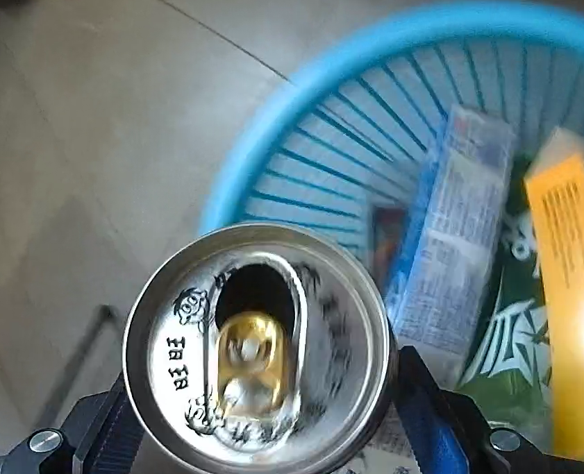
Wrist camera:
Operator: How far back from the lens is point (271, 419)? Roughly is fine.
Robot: 81 mm
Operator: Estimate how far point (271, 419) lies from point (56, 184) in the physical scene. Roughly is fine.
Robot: 651 mm
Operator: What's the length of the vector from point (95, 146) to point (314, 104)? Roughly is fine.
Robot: 465 mm
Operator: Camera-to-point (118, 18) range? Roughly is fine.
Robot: 521 mm
